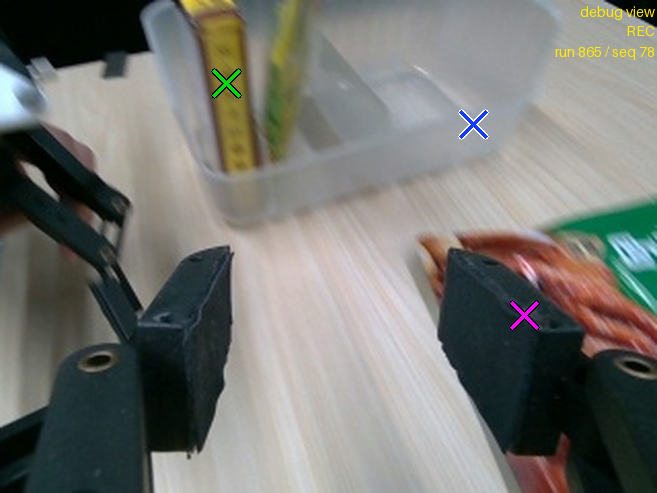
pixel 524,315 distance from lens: 7.6 centimeters.
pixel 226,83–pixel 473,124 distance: 15.9 centimeters.
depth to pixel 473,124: 29.1 centimeters.
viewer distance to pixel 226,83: 22.0 centimeters.
